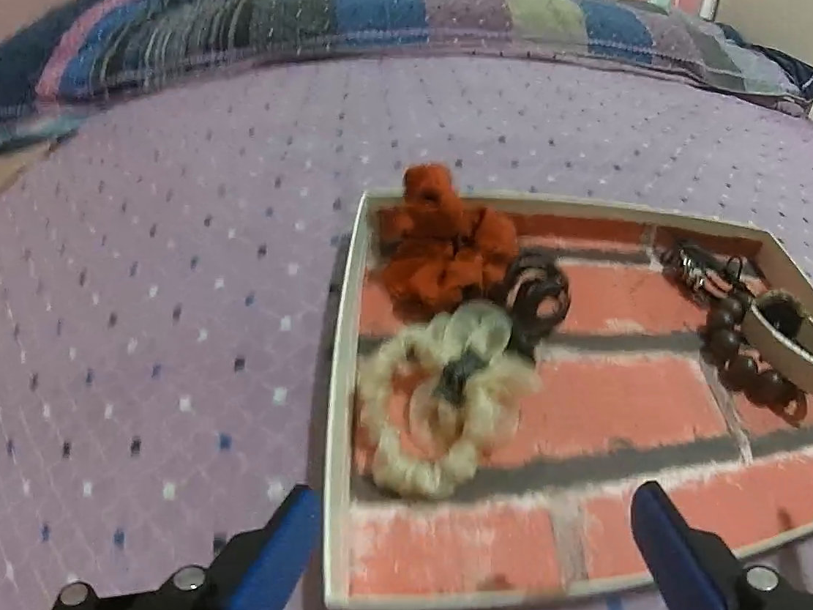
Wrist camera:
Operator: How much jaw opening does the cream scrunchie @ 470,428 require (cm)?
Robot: 7.7 centimetres
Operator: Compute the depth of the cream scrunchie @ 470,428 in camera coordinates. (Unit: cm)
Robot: 17.6 centimetres
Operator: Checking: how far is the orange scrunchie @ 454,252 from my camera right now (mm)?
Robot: 235 millimetres
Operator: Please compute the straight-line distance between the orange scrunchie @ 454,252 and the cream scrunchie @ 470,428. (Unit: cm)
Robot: 10.3 centimetres
